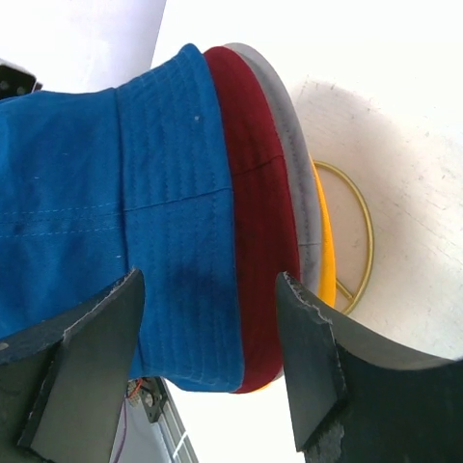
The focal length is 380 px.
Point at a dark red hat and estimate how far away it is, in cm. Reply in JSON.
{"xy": [266, 240], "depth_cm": 16.6}
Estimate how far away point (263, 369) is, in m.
0.186
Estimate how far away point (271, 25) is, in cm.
36.5
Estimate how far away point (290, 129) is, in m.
0.181
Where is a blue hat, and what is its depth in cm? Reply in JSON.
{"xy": [49, 193], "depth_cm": 16.3}
